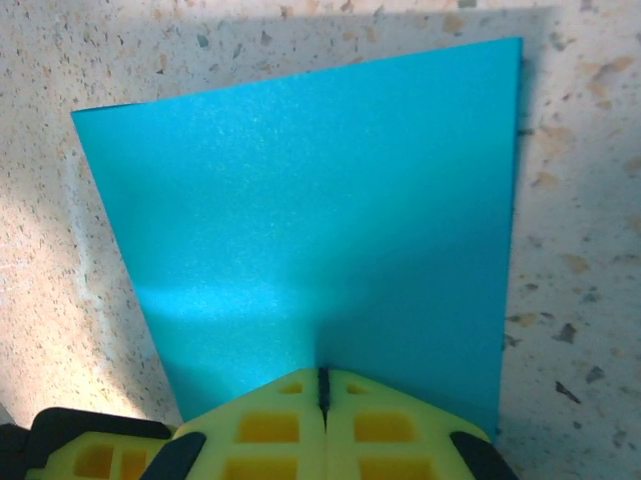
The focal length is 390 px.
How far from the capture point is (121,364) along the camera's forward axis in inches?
6.53

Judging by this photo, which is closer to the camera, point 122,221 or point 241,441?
point 241,441

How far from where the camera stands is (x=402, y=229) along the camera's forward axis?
0.073 metres

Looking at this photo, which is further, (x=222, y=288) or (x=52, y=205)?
(x=52, y=205)

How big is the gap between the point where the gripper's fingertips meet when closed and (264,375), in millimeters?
19

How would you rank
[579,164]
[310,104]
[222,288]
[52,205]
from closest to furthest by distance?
1. [579,164]
2. [310,104]
3. [222,288]
4. [52,205]

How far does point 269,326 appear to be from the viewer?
0.097 meters

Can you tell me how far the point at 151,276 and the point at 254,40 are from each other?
0.242ft

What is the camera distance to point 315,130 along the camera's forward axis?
0.078 metres

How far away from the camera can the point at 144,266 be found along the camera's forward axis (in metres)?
0.119

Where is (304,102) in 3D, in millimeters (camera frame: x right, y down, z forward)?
(-3, -28, 78)

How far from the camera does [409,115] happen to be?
6.7cm

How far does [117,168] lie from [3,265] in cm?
19.9

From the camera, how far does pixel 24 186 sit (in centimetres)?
19.2

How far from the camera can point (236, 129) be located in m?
0.088

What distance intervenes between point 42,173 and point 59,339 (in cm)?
9.2

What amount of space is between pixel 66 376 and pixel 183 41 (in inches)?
7.97

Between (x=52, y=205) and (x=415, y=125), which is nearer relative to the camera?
(x=415, y=125)

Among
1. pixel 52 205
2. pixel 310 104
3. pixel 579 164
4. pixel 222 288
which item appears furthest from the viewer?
pixel 52 205

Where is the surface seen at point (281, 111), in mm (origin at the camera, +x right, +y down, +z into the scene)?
(-8, -28, 81)

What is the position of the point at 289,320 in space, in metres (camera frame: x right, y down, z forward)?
(-0.008, 0.018, 0.093)

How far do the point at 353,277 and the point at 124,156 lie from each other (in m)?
0.073

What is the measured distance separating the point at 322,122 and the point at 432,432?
5.9 cm

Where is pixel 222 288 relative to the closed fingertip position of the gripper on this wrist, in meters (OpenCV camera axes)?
(-0.027, -0.023, 0.009)

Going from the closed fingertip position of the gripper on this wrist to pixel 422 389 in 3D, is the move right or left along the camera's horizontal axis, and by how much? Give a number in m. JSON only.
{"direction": "right", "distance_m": 0.019}

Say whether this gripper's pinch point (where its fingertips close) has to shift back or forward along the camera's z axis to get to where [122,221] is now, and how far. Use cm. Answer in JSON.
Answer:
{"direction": "forward", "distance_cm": 2.4}

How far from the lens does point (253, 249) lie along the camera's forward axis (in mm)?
94
